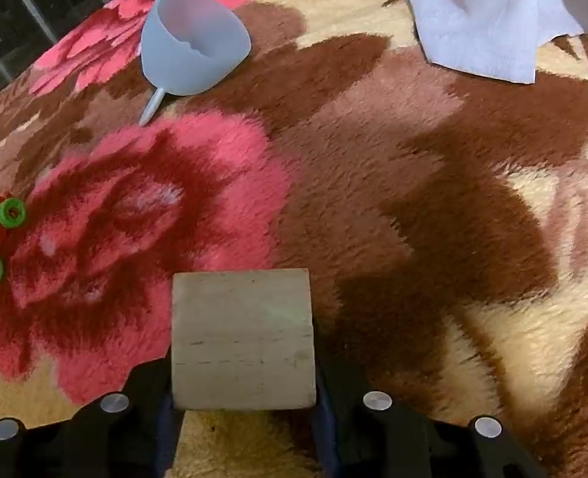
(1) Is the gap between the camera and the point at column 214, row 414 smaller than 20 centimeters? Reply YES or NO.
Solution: YES
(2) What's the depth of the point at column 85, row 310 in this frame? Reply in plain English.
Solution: Approximately 14.1 centimeters.
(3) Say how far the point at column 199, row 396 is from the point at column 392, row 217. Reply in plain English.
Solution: It comes to 8.7 centimeters.
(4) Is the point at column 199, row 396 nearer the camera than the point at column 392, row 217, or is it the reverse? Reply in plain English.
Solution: It's the point at column 199, row 396.
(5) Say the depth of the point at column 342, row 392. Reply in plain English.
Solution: Roughly 8.2 centimeters.
